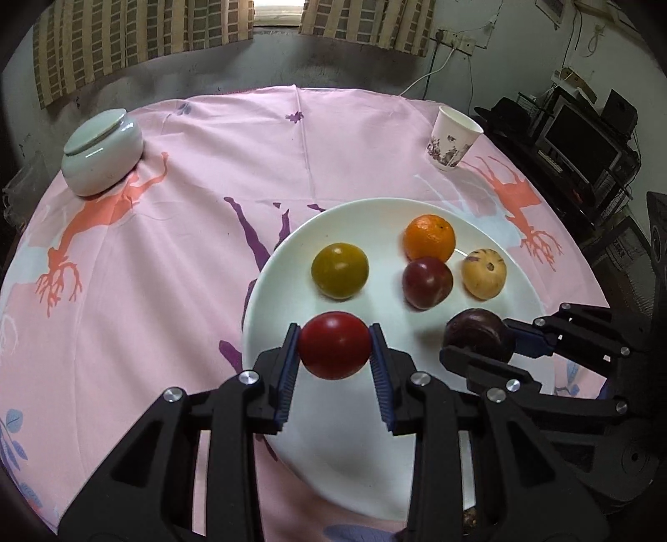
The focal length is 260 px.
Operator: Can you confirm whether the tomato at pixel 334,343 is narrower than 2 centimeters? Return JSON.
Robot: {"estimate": false}
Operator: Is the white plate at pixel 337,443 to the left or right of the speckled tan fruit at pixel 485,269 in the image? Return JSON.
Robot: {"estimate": "left"}
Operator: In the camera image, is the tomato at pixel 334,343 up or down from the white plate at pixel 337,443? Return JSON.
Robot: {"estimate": "up"}
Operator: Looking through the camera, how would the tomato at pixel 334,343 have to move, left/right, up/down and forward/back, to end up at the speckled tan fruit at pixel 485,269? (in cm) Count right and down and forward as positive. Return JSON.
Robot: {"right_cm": 13, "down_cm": -3, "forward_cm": 9}
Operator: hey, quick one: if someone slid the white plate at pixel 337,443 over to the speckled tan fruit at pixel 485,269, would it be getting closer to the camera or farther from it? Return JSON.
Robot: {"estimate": "farther"}
